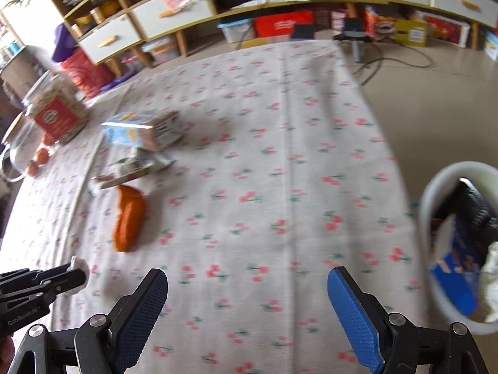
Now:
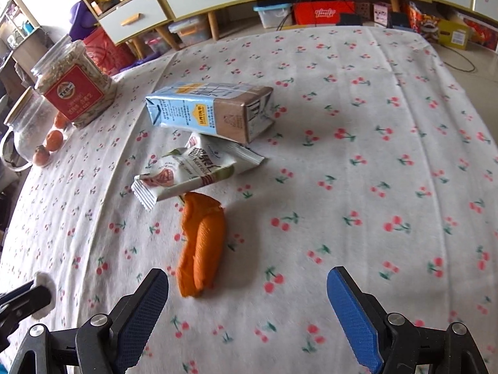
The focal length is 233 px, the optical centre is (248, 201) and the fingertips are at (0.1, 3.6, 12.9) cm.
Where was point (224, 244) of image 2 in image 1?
[142, 217]
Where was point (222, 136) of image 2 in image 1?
[147, 148]
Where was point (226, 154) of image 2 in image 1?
[150, 159]
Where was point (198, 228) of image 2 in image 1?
[126, 207]
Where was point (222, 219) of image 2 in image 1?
[142, 201]
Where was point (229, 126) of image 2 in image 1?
[148, 141]
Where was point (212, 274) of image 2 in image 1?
[133, 236]
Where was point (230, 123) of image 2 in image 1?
[148, 139]
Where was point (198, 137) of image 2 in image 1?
[136, 150]
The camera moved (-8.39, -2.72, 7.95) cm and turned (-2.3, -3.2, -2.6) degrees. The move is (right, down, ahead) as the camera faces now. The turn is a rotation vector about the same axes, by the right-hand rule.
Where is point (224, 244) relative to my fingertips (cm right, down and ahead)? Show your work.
Match in image 1: (142, 217)
Lens distortion: too large to triangulate
Depth ≈ 15.9 cm
Right of the camera = (x - centre x) × depth / focal length = (224 - 248) × 15.9 / 233 = -1.6 cm
Down from the camera = (y - centre y) × depth / focal length = (244 - 201) × 15.9 / 233 = 2.9 cm
Offset = (right, down, depth) - fingertips = (-1.6, 2.9, 15.9) - (0.1, 3.6, 12.9) = (-1.7, -0.7, 3.0) cm
Between the fingers? no
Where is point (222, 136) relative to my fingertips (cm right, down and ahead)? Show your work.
Match in image 1: (147, 148)
Lens distortion: too large to triangulate
Depth ≈ 17.8 cm
Right of the camera ≈ -2.1 cm
Down from the camera ≈ -5.1 cm
Offset = (right, down, depth) - fingertips = (-2.1, -5.1, 17.8) - (0.1, 3.6, 12.9) = (-2.2, -8.7, 4.9) cm
Between the fingers? no
